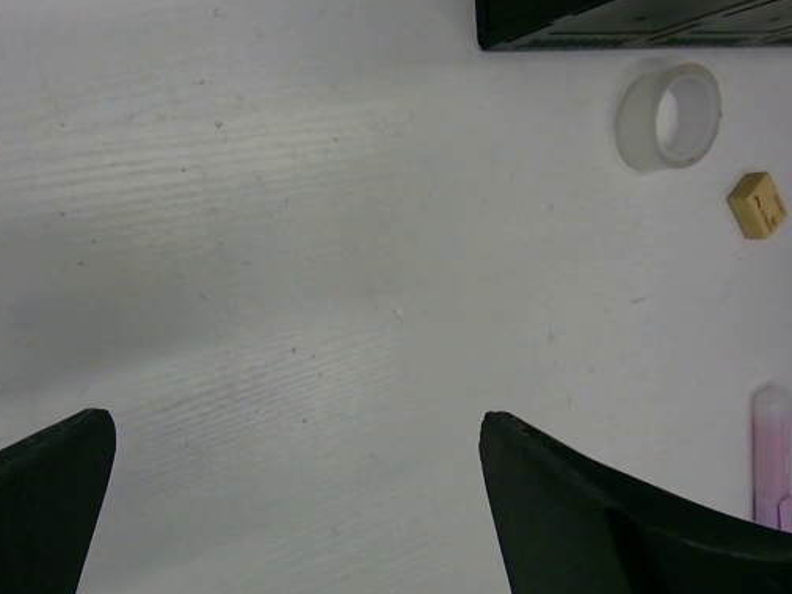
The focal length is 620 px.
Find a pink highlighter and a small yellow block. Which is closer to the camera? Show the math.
Pink highlighter: at (770, 406), depth ≈ 38.0 cm
Small yellow block: at (756, 202), depth ≈ 33.4 cm
Compare the depths: 33.4 < 38.0
Answer: small yellow block
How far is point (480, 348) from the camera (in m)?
0.29
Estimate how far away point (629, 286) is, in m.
0.32
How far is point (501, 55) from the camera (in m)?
0.26
